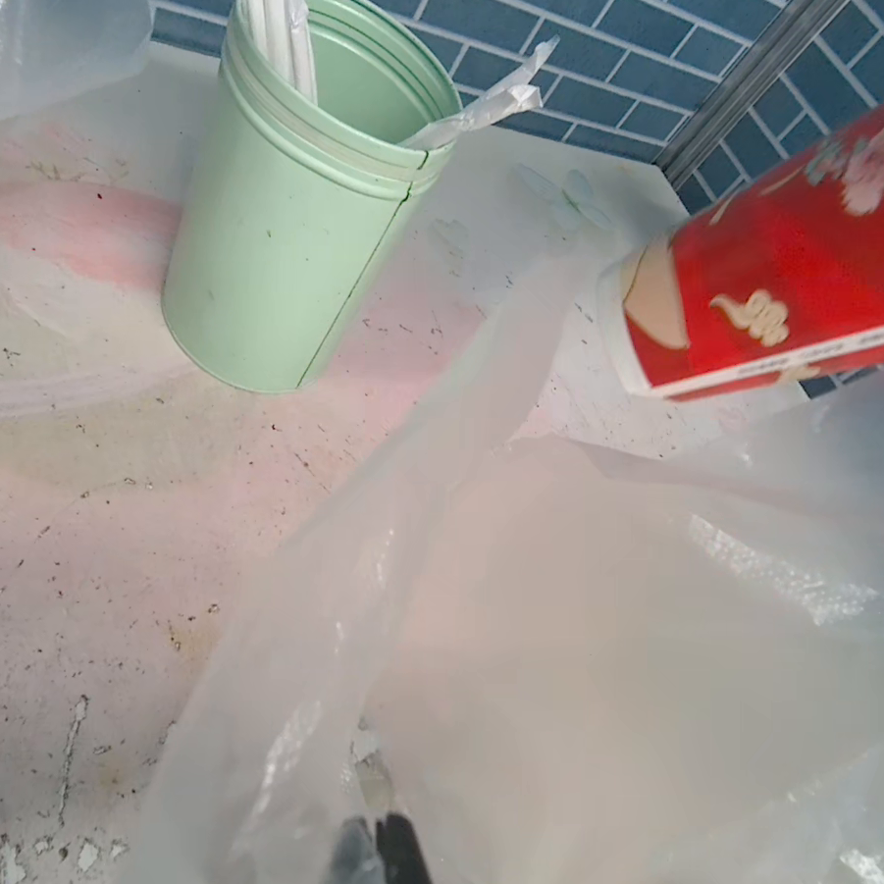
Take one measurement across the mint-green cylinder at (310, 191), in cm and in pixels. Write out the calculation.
Actual size ≈ 9.9 cm
Edge pixels: (196, 163), (408, 216)
Size in pixels = √((408 - 196)² + (216 - 163)²) = 219 px
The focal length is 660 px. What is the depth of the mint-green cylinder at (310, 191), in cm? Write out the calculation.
Distance from the camera = focal length × actual size / size in pixels = 660 × 9.9 / 219 = 29.8 cm
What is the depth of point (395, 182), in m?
0.279
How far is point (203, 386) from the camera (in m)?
0.357
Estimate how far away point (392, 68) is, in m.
0.320
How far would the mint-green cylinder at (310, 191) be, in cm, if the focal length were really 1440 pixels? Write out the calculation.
Distance from the camera = focal length × actual size / size in pixels = 1440 × 9.9 / 219 = 65.1 cm
